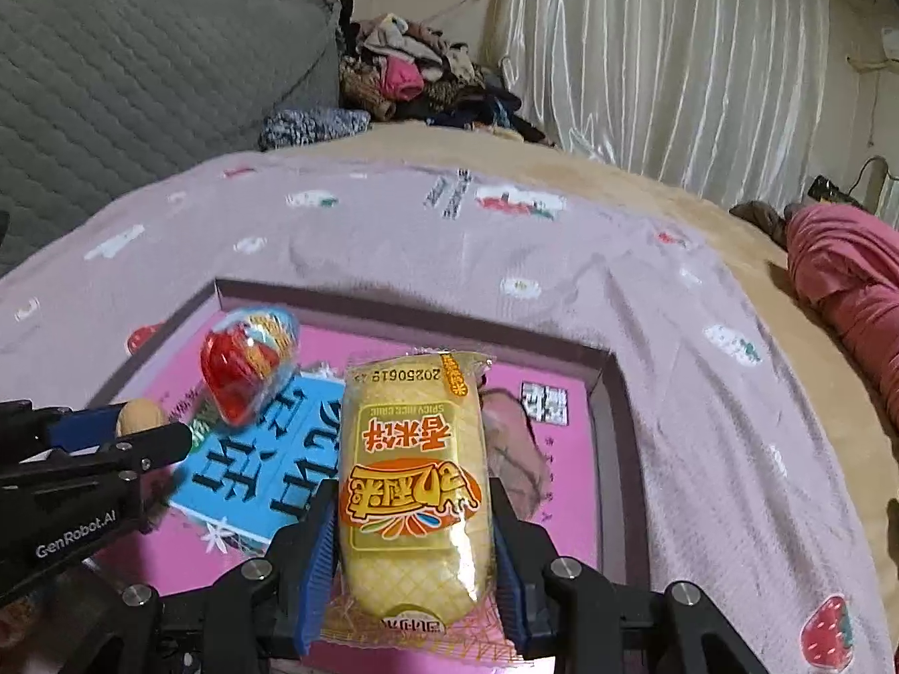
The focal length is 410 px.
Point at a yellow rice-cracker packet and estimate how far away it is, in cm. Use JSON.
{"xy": [415, 500], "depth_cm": 9.5}
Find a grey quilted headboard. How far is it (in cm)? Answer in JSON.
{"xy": [180, 93], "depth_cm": 63.0}
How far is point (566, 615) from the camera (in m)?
0.06
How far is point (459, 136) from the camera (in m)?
1.12
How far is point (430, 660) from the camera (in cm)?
14.0
